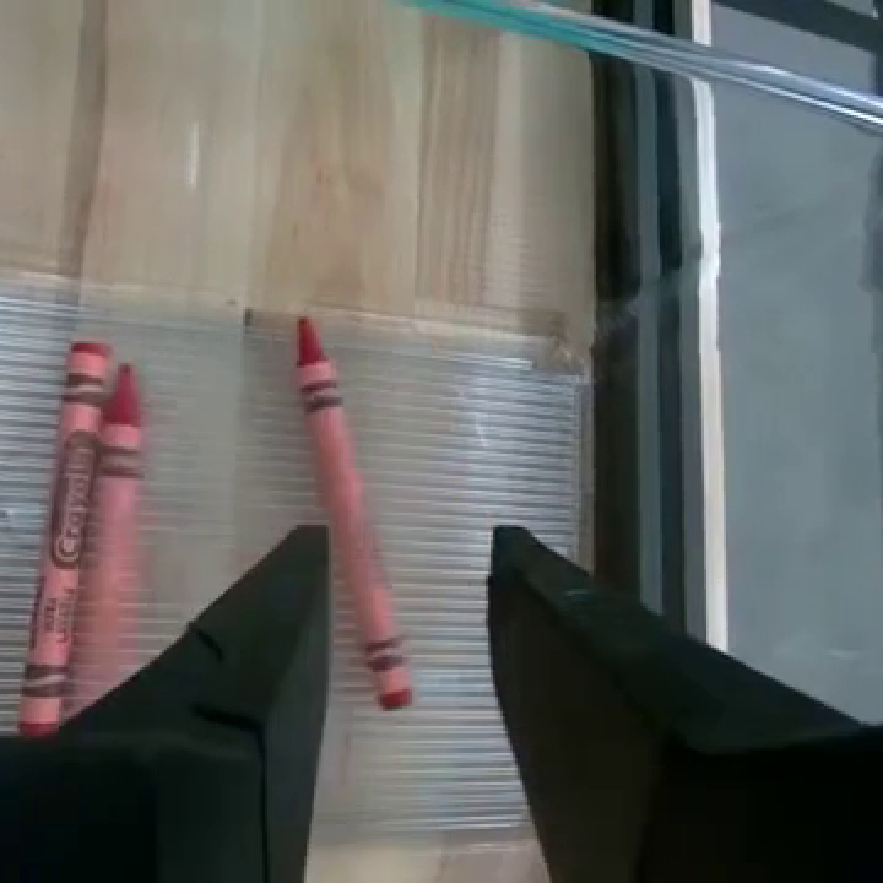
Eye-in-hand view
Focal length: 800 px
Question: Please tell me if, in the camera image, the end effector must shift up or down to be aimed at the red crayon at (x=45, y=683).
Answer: down

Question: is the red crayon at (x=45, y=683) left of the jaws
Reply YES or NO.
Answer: YES

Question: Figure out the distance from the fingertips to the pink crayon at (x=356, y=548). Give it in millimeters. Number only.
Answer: 84

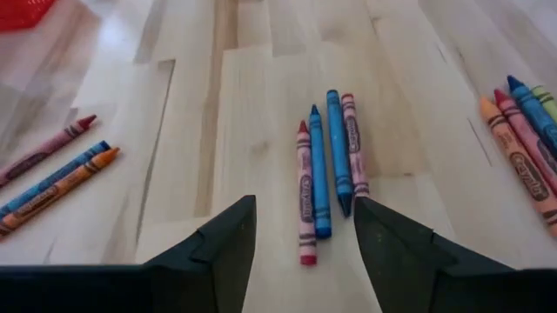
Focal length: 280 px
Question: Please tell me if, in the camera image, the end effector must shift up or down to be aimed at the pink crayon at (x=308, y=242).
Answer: down

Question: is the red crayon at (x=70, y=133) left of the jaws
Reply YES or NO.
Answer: YES

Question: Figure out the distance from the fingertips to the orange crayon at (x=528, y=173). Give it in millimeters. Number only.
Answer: 131

